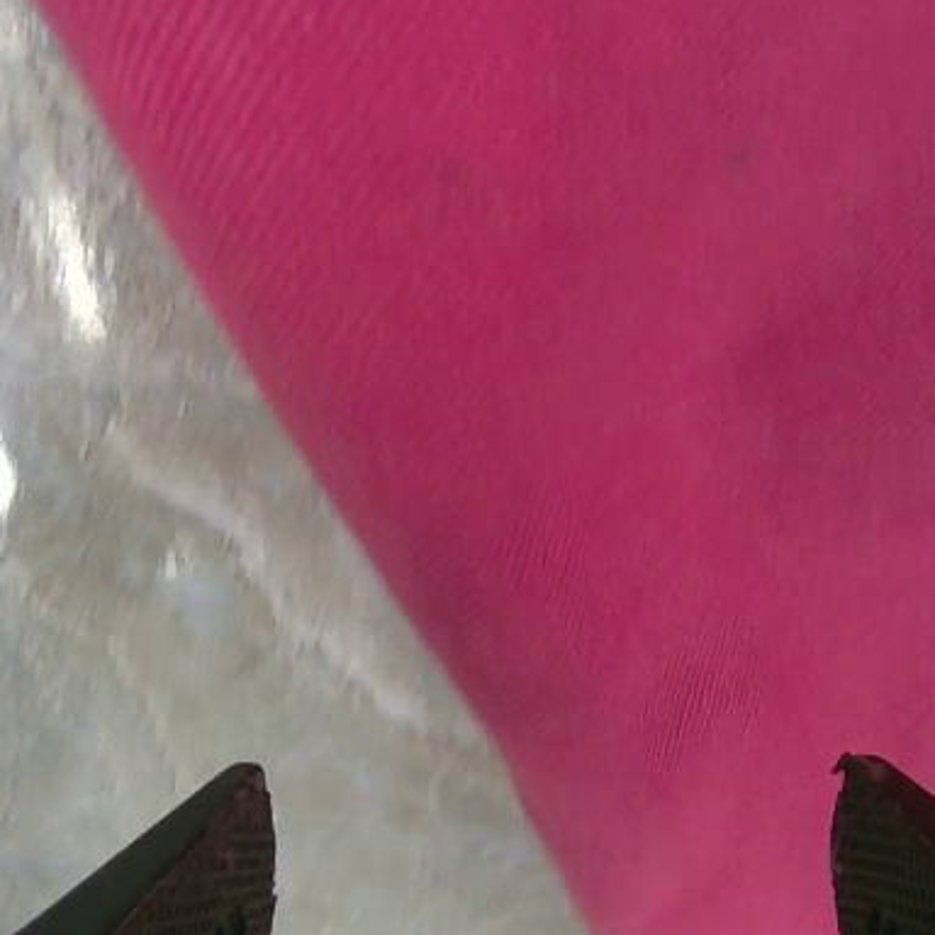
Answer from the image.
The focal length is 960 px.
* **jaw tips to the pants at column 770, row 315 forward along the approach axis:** 0.057 m
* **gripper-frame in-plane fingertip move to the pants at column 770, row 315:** right by 0.030 m, up by 0.034 m
